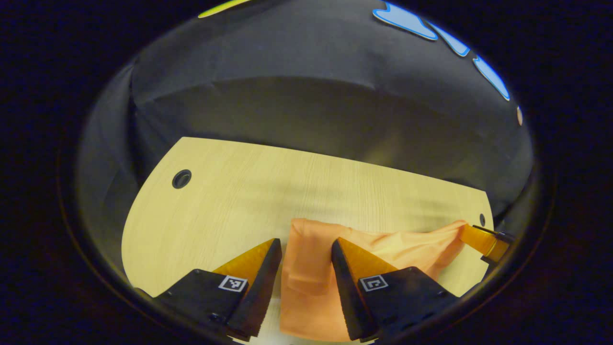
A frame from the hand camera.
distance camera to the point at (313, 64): 6.4 inches.
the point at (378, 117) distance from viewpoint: 8.5 inches.
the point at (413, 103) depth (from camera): 6.9 inches.
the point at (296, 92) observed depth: 8.2 inches.
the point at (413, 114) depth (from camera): 7.6 inches.
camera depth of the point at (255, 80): 7.6 inches.
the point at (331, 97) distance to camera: 8.1 inches.
